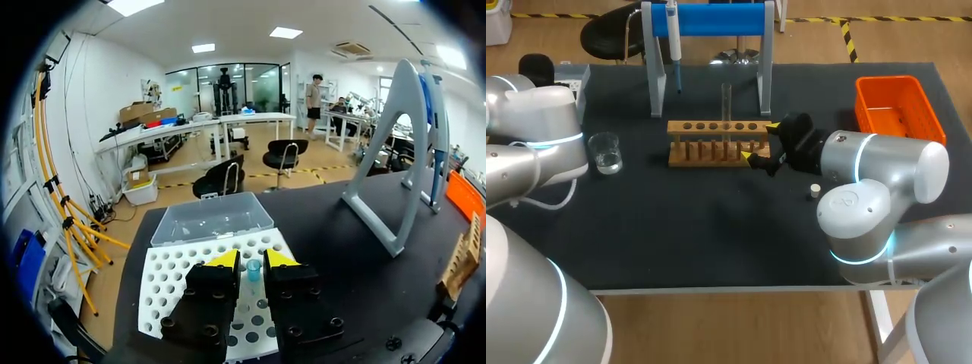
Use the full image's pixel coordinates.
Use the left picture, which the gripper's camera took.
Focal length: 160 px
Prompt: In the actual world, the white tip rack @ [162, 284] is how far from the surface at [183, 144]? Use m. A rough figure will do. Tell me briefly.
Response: Roughly 4.0 m.

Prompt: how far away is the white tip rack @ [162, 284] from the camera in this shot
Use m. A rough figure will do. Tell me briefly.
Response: 0.1 m, roughly.

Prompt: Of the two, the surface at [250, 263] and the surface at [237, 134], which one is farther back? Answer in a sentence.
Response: The surface at [237, 134] is deeper.

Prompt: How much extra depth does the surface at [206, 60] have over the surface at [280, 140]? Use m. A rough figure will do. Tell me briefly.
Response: Approximately 2.9 m.

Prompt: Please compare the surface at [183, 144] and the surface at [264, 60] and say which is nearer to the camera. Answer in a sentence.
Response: The surface at [183, 144] is closer to the camera.

